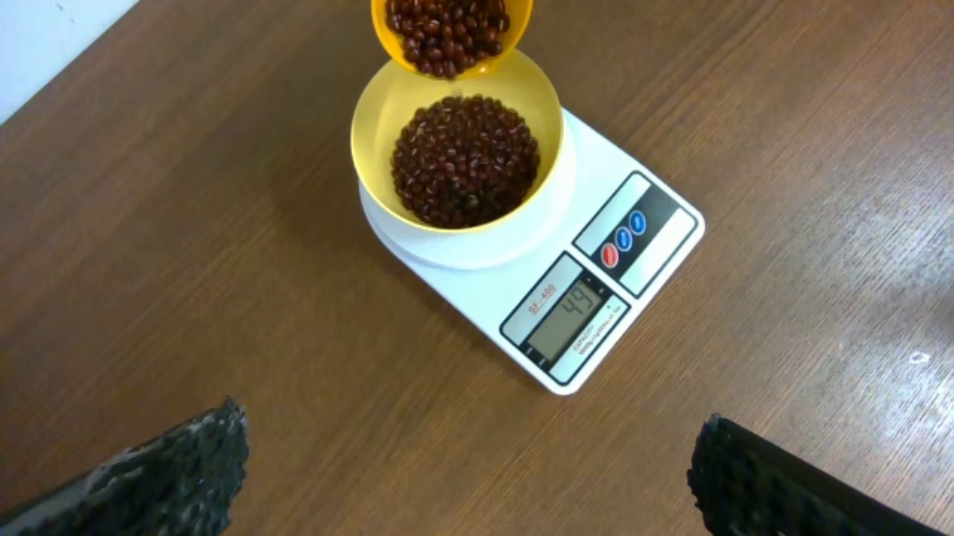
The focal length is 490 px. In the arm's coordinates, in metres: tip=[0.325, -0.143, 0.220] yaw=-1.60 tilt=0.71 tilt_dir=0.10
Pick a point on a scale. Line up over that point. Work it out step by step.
Scale: at (555, 277)
Spot straight below the gripper: (513, 406)
Gap right in the image ≈ 0.028 m
Gap up in the image ≈ 0.081 m
Image right, in the arm's axes = (cos(yaw), sin(yaw)) = (cos(-1.60), sin(-1.60)) = (-0.029, -1.000)
Image up, in the arm's axes = (-sin(yaw), cos(yaw)) = (1.000, -0.029)
Move = gap right × image right + gap up × image up = 0.028 × (-0.029, -1.000) + 0.081 × (1.000, -0.029) = (0.080, -0.030) m
New position = tip + move = (0.325, -0.143) + (0.080, -0.030) = (0.405, -0.173) m
Distance to move = √(0.080² + (-0.030)²) = 0.085 m
Lined up before moving (within 0.02 m)? 0.085 ≥ 0.02, so no
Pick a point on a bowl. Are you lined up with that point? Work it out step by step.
Bowl: at (403, 91)
Spot straight below the gripper: (513, 406)
Gap right in the image ≈ -0.065 m
Gap up in the image ≈ 0.189 m
Image right, in the arm's axes = (cos(yaw), sin(yaw)) = (cos(-1.60), sin(-1.60)) = (-0.029, -1.000)
Image up, in the arm's axes = (-sin(yaw), cos(yaw)) = (1.000, -0.029)
Move = gap right × image right + gap up × image up = -0.065 × (-0.029, -1.000) + 0.189 × (1.000, -0.029) = (0.191, 0.060) m
New position = tip + move = (0.325, -0.143) + (0.191, 0.060) = (0.516, -0.083) m
Distance to move = √(0.191² + 0.060²) = 0.200 m
Lined up (within 0.02 m)? 0.200 ≥ 0.02, so no
